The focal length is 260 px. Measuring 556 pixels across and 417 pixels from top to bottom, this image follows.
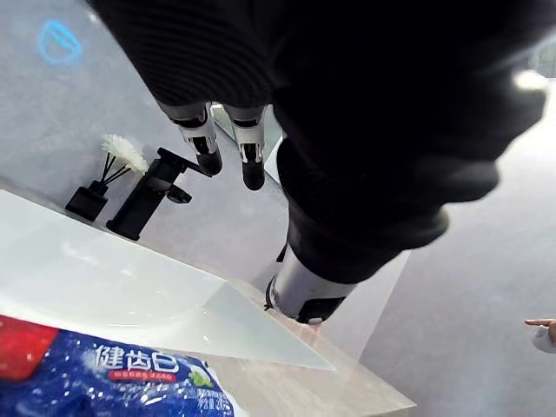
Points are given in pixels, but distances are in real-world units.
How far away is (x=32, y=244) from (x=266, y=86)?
366 millimetres

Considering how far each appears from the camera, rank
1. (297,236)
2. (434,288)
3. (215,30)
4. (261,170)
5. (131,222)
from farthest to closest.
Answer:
(434,288)
(131,222)
(261,170)
(297,236)
(215,30)

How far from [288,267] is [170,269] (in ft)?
1.332

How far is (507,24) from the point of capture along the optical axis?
40 mm

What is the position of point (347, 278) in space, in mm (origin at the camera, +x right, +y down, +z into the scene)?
(22, 22, 95)

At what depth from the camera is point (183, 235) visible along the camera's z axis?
1.976ft

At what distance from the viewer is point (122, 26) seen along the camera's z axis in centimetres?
5.8

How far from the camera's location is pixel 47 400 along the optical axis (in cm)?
6.6

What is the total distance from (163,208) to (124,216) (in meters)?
0.090

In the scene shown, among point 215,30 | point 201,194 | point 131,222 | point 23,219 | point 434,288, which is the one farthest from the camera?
point 434,288

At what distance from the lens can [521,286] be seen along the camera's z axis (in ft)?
3.930

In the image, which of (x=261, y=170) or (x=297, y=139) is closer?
(x=297, y=139)

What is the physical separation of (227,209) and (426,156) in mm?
641

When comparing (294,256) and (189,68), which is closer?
(189,68)

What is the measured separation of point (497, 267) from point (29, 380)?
164.9cm

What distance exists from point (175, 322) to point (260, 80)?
0.473m

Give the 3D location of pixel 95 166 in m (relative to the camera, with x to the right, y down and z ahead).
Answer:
(-0.326, -0.086, 0.448)

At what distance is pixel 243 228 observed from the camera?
72.7 centimetres

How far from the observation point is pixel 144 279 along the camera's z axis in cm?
41.1

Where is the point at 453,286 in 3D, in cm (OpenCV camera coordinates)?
(87.0, 35.9, 135.3)

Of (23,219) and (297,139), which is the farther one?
(23,219)

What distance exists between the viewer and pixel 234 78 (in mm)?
72

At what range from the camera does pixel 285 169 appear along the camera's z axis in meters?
0.071
